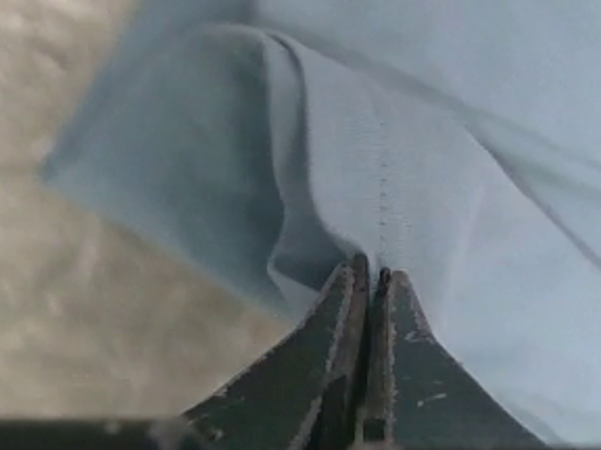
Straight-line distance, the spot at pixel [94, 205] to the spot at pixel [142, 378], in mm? 51 mm.
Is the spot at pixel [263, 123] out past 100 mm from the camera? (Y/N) Y.
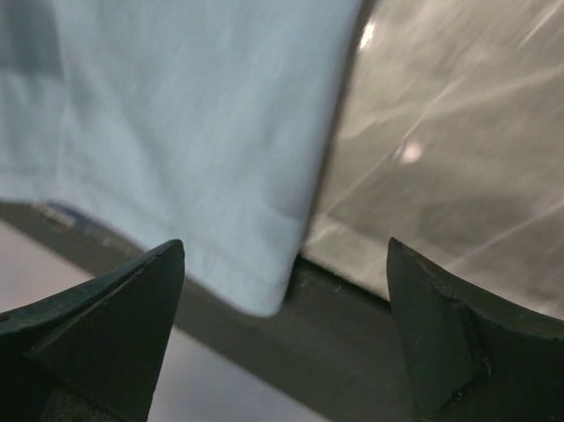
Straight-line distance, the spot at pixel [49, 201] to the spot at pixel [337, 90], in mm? 223 mm.
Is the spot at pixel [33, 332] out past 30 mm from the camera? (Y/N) Y.
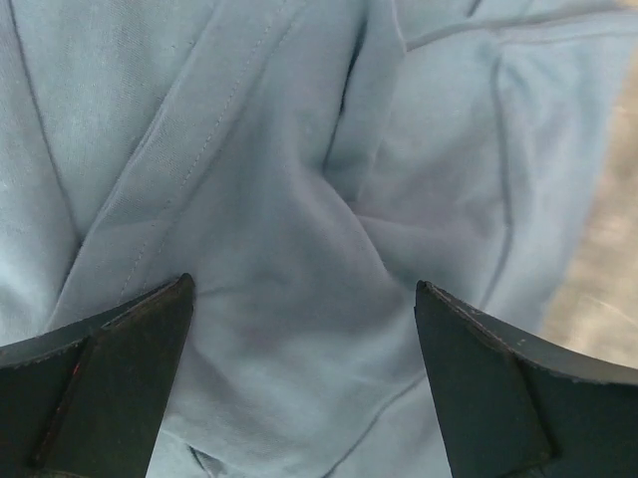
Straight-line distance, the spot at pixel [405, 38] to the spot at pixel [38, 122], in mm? 137 mm.
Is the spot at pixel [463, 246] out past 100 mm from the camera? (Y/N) Y.
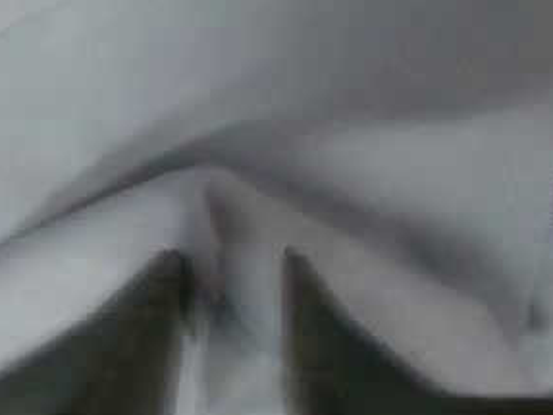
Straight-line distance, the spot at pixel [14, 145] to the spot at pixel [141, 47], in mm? 38 mm.
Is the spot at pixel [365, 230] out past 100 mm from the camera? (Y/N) Y.
